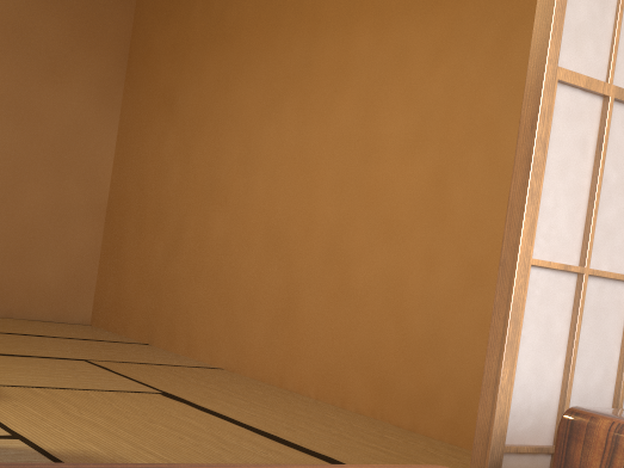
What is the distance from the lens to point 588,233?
1.70 metres

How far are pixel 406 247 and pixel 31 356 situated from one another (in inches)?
77.9

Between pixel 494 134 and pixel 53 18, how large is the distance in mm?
3983

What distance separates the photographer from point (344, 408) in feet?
16.1

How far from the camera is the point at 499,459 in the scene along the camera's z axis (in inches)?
63.1

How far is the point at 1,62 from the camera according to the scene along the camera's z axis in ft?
23.3

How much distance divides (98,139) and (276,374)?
109 inches

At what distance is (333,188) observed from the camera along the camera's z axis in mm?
5248

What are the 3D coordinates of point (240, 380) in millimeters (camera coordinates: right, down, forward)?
(-370, 759, 5494)

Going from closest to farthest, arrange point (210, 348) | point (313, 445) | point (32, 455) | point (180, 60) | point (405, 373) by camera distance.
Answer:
point (32, 455)
point (313, 445)
point (405, 373)
point (210, 348)
point (180, 60)

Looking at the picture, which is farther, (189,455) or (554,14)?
(189,455)

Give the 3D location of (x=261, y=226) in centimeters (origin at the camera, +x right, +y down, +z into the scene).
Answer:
(-27, -4, 577)

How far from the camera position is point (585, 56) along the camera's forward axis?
3277mm

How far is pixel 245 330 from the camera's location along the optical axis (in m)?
5.77

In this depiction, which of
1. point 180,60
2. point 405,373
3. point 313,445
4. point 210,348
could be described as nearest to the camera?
point 313,445

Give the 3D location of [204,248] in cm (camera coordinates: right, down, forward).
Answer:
(-63, 9, 627)

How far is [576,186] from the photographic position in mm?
3203

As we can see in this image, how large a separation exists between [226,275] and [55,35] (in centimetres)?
236

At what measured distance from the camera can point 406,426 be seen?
454 cm

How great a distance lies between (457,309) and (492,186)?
20.8 inches

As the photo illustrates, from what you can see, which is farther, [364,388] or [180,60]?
[180,60]

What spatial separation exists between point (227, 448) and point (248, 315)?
2241mm

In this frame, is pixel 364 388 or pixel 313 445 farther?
pixel 364 388
